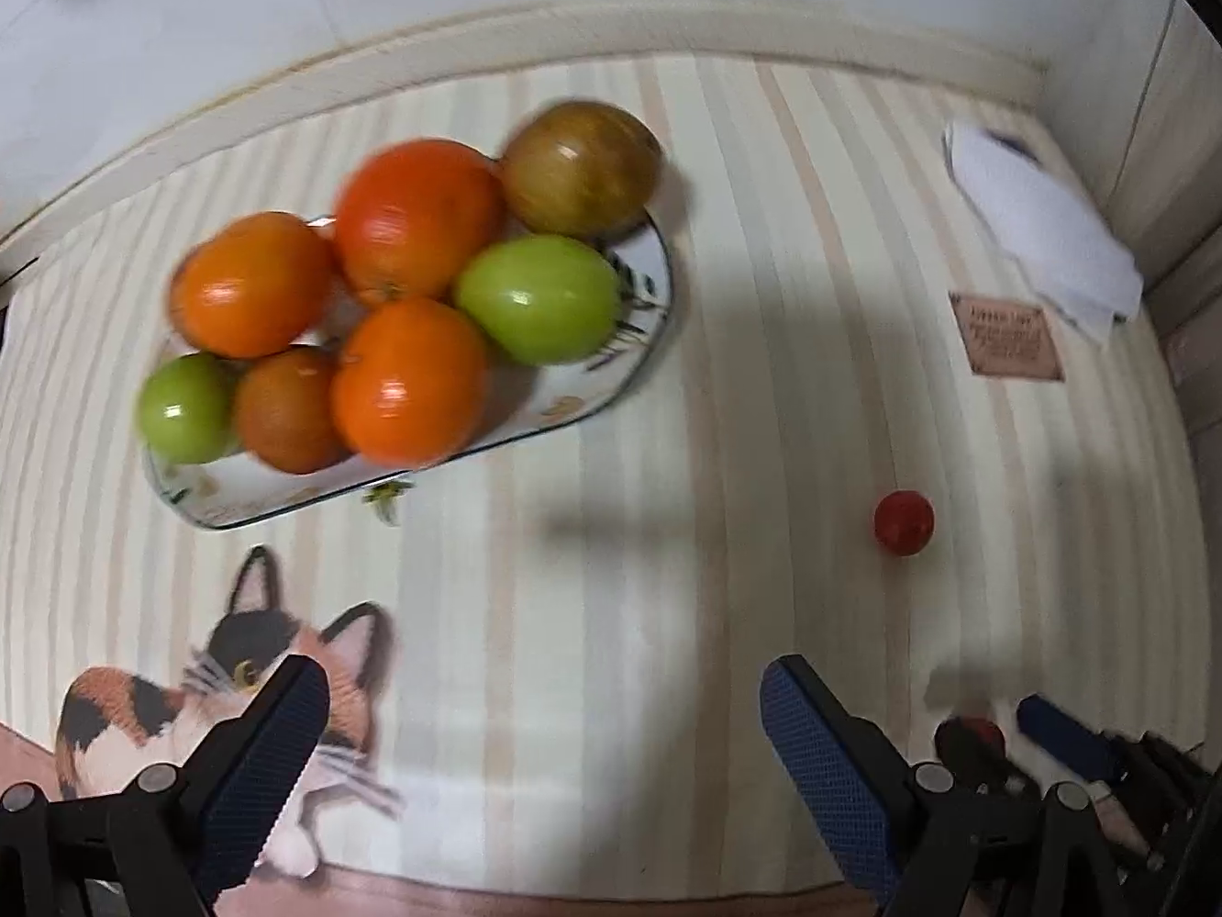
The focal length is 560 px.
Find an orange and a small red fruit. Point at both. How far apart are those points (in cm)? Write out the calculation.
Orange: pixel (412, 366), depth: about 17.9 cm
Small red fruit: pixel (902, 516), depth: about 18.7 cm
Difference across the image: about 19.0 cm
Depth difference = 18.7 - 17.9 = 0.8 cm
Distance = sqrt(difference across the image^2 + depth difference^2) = sqrt(19.0^2 + 0.8^2) = 19.0 cm
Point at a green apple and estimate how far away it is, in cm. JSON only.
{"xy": [545, 296], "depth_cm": 19.2}
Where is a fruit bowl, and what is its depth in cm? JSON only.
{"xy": [234, 491], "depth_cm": 24.0}
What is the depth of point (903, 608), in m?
0.196
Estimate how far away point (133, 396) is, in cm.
29.1
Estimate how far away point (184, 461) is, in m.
0.224
